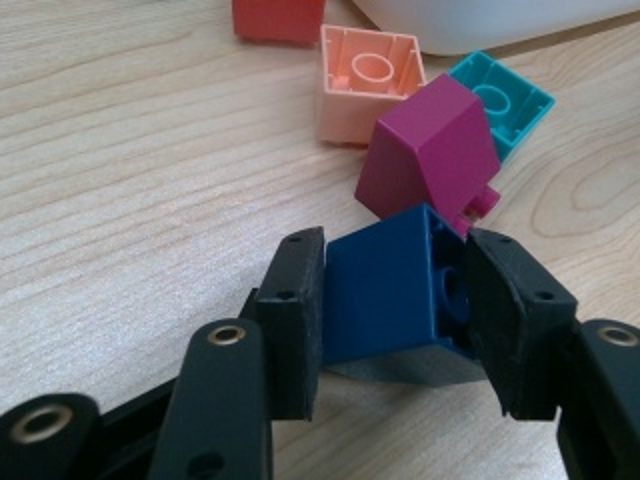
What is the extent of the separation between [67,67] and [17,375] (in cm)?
10.0

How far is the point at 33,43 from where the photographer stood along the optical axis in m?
0.151

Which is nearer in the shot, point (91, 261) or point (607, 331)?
point (607, 331)

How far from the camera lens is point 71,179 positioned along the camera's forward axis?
0.412ft

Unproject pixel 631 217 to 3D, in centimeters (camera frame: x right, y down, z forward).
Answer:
(10.9, -0.8, 14.4)

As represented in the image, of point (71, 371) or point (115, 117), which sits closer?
point (71, 371)

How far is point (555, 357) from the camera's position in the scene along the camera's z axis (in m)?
0.067

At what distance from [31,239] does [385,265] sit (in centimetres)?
9.1

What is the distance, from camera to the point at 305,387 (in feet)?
0.238

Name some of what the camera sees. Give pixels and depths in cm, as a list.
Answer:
- tilted purple block (425, 159): 10.6 cm
- wooden worktop (79, 181): 12.6 cm

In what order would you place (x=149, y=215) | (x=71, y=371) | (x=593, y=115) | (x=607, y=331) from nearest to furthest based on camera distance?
(x=607, y=331), (x=71, y=371), (x=149, y=215), (x=593, y=115)

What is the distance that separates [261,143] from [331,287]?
0.065 m

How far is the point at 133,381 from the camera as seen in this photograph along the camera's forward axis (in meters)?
0.101

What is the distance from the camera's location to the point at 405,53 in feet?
0.464

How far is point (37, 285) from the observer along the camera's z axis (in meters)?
0.109

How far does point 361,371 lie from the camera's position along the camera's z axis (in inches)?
3.65

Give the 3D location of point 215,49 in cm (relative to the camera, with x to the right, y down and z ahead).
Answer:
(-3.8, -7.0, 16.1)

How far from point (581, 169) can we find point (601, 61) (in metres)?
0.077
